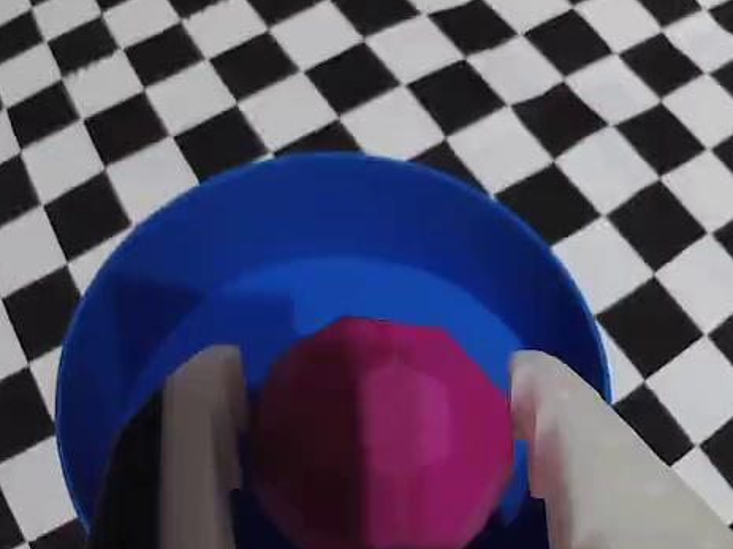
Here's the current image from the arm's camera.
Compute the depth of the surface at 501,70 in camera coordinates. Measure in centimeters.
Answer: about 23.8 centimeters
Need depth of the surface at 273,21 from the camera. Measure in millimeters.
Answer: about 250 millimeters
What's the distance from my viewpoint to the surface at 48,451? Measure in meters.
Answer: about 0.188 meters
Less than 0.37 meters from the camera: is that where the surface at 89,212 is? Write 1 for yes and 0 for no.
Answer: 1
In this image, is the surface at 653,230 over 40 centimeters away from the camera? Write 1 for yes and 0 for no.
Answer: 0
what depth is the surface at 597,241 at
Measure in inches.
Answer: about 8.3 inches
